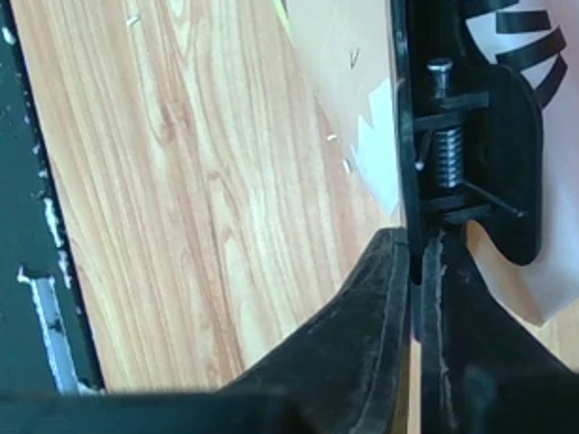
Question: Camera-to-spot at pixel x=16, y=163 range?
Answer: 36.4 cm

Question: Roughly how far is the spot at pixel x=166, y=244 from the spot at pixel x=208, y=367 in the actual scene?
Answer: 5.6 cm

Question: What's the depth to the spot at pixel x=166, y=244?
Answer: 35.0 cm

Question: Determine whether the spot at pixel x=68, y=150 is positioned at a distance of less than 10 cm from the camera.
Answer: no

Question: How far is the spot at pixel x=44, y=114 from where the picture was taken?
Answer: 35.4 cm

